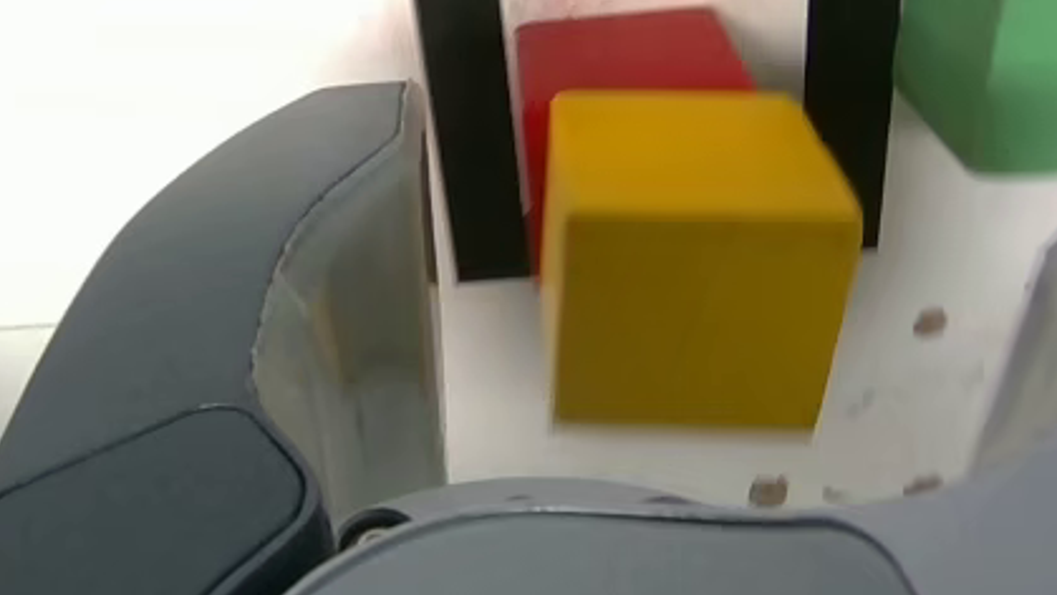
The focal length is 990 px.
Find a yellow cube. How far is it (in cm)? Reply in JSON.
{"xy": [702, 233], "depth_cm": 13.5}
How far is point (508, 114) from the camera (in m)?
0.216
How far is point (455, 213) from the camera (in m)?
0.229
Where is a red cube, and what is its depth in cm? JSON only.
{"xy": [667, 49], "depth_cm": 18.5}
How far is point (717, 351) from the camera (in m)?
0.144
